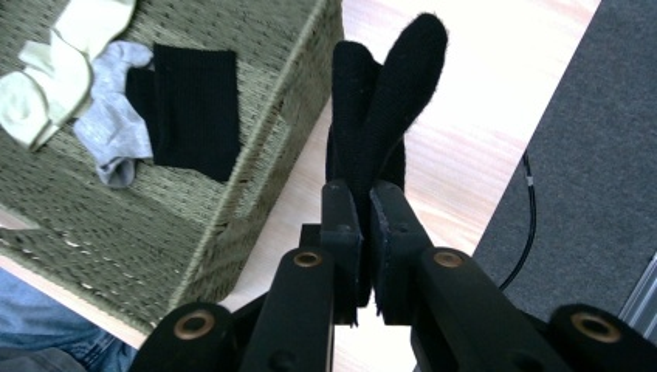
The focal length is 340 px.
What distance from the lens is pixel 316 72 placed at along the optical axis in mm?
248

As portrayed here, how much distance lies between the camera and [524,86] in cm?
29.9

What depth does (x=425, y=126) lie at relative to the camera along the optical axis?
309mm

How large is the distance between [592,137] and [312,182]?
0.95 metres

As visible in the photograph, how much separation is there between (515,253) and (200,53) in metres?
0.97

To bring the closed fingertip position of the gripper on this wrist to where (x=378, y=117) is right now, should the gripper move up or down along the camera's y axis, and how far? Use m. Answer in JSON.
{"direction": "up", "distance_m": 0.028}

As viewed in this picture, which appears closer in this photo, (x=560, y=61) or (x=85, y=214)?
(x=560, y=61)

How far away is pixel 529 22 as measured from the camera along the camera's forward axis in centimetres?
29.9

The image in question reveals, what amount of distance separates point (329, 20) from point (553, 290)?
1.03 meters

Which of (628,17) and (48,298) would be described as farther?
(628,17)

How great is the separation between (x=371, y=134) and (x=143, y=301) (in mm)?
223

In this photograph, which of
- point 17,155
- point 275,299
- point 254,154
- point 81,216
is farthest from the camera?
point 17,155

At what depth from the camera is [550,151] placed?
3.047ft

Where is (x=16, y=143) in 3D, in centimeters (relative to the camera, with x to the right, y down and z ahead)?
(-33.4, -4.5, 35.9)

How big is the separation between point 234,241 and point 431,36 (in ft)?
0.68

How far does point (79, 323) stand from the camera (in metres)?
0.42

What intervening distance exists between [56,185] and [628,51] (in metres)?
1.27

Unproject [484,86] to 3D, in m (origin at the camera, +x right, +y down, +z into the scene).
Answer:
(0.141, -0.090, 0.303)

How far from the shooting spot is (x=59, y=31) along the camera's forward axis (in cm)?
34.6

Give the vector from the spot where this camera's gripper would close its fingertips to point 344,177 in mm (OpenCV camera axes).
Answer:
(-3, -9, 1)

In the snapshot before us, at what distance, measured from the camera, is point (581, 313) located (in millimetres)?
58

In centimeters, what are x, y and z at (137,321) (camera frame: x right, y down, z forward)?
(-12.4, 8.9, 21.8)

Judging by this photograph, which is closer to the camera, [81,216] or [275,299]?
[275,299]

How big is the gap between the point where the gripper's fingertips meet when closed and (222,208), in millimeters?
122

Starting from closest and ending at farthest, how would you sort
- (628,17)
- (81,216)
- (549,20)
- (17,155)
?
(549,20)
(81,216)
(17,155)
(628,17)

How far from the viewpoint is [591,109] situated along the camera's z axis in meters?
0.91

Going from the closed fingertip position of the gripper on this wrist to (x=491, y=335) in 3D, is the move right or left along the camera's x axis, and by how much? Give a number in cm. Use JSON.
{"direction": "right", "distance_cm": 1.6}
